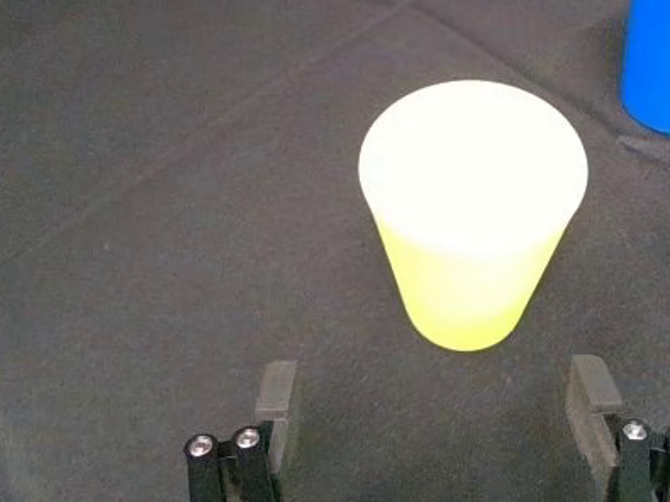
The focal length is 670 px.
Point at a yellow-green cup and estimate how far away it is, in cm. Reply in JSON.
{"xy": [492, 221], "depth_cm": 17.8}
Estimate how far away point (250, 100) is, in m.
0.327
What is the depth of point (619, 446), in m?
0.148
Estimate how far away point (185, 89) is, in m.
0.334
